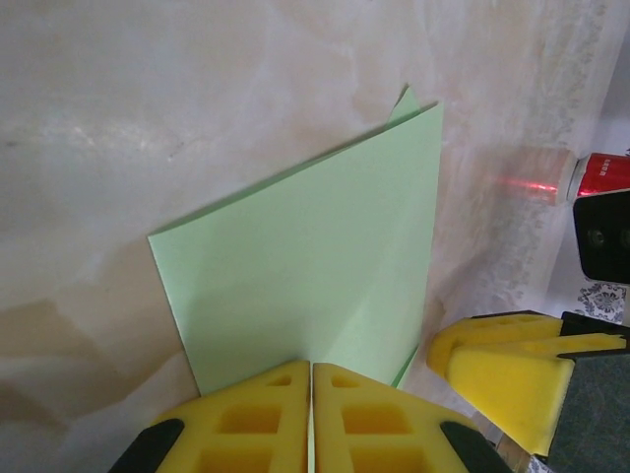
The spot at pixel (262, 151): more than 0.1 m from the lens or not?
no
